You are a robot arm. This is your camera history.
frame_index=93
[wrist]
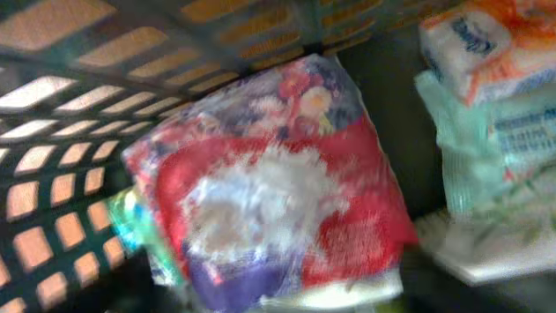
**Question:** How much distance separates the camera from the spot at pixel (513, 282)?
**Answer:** 0.194 m

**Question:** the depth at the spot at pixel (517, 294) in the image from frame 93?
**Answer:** 0.194 m

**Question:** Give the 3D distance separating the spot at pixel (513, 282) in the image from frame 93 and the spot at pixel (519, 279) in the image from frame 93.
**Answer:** 0.005 m

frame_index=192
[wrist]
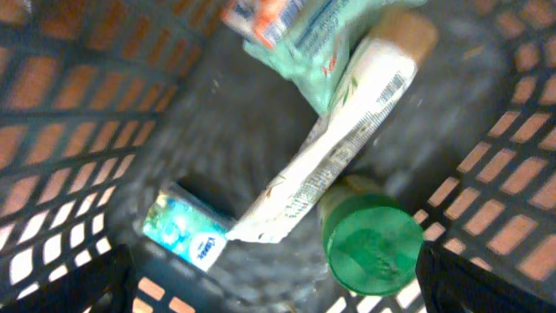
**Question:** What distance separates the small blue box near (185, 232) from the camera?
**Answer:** 0.252 m

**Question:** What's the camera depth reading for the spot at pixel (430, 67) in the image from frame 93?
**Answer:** 0.177 m

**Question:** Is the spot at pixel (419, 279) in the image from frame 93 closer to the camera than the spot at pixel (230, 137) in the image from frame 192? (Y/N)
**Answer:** Y

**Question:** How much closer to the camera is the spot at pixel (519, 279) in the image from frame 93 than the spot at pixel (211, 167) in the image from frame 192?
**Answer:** 0.080 m

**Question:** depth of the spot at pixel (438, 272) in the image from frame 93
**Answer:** 0.073 m

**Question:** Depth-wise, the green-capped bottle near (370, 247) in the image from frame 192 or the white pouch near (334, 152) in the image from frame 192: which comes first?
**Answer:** the green-capped bottle

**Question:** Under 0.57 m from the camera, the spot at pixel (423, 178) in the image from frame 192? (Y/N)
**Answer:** Y

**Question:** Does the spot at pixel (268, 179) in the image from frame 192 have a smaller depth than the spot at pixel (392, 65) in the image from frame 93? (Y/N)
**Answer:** N

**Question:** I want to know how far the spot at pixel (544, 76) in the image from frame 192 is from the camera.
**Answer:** 0.205 m

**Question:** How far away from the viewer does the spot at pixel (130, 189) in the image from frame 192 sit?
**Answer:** 0.278 m

